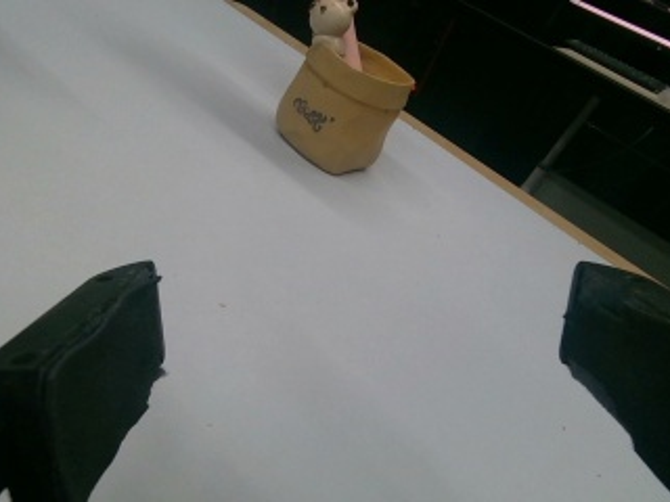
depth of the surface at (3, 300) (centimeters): 16
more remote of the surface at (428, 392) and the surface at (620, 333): surface at (428, 392)
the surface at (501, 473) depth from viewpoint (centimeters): 19
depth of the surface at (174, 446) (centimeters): 15
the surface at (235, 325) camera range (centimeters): 20
